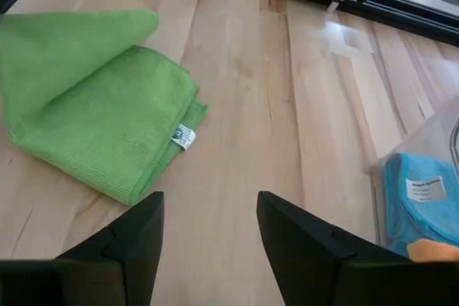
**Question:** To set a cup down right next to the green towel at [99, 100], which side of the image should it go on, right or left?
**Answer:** left

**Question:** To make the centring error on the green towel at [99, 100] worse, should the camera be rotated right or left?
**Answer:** right

